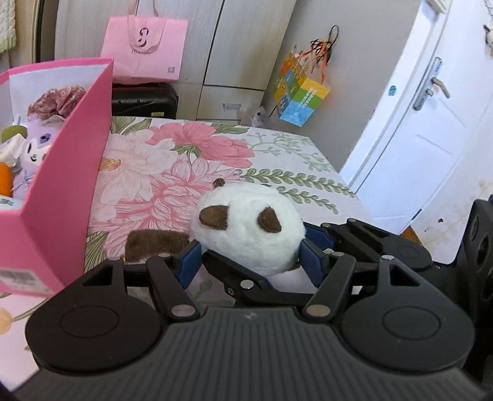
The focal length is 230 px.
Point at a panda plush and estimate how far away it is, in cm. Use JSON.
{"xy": [246, 231], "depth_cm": 13.2}
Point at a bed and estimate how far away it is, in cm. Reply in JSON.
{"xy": [277, 160], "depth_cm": 36.3}
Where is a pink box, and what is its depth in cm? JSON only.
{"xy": [61, 191], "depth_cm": 11.4}
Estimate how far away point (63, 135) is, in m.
0.111
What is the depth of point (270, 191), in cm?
15.4
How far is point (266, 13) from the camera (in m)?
0.811
